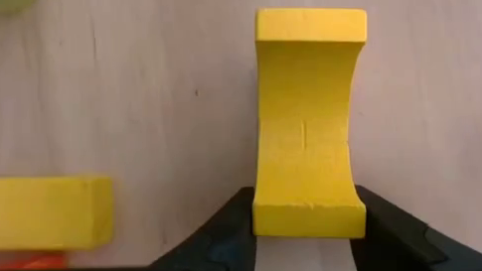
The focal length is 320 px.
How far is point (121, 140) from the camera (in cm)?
12.5
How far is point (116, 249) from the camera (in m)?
0.124
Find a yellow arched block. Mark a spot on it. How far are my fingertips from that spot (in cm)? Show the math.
Where the fingertips would meet: pixel (301, 207), depth ≈ 10.9 cm
Yellow arched block: pixel (310, 39), depth ≈ 8.3 cm
Ahead = object depth - fingertip depth = 8.3 - 10.9 = -2.6 cm
Right of the fingertips ≈ 0.0 cm
Down from the fingertips ≈ -4.8 cm
Total distance = √(ahead² + right² + down²) = √((-2.6)² + 0.0² + (-4.8)²) = 5.5 cm
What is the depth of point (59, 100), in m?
0.126
